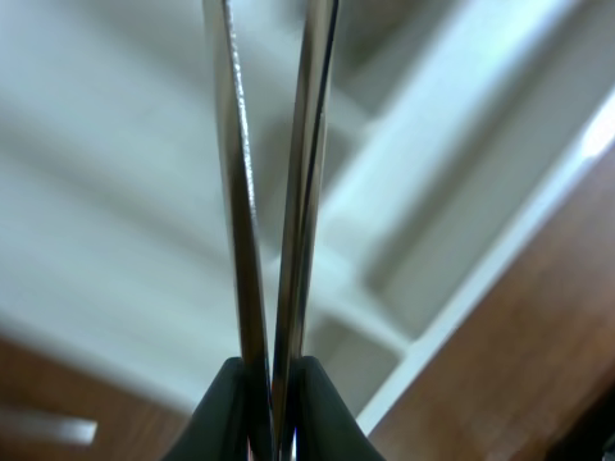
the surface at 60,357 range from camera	25.3 cm.
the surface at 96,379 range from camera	26.4 cm.
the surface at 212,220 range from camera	24.8 cm.
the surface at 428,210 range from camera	27.7 cm.
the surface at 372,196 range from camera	26.6 cm.
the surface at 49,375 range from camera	25.6 cm.
